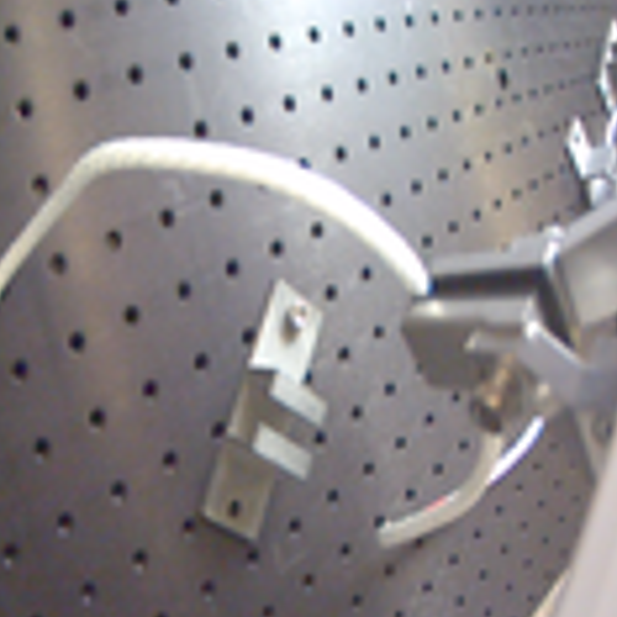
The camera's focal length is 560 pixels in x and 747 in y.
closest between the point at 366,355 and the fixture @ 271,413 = fixture @ 271,413
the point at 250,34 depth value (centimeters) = 25.4
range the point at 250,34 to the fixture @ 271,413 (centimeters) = 13.5
